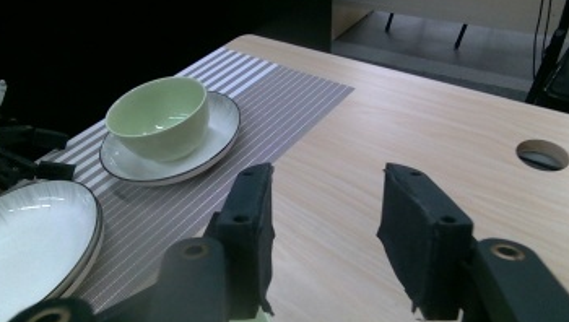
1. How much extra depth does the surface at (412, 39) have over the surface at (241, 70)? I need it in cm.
Around 130.4 cm.
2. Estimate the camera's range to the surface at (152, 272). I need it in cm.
Around 34.4 cm.
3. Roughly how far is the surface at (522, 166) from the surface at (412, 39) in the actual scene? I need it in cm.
Around 174.0 cm.
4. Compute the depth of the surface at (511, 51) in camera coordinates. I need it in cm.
Around 166.8 cm.
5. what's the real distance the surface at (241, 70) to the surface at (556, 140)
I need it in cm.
Around 45.5 cm.
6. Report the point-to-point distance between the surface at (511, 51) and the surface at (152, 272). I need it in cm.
Around 191.2 cm.
